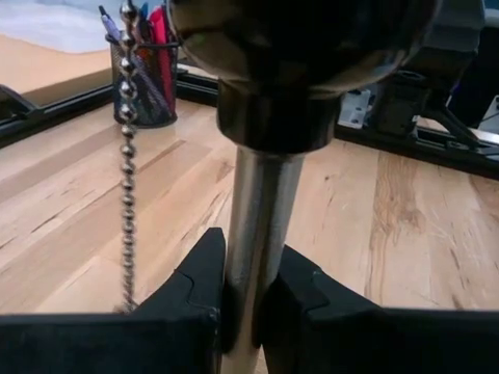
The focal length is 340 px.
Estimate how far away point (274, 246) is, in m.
0.07
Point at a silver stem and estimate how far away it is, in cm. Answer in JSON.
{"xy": [266, 171], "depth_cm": 6.1}
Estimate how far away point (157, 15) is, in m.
0.35
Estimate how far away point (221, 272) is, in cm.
7.5
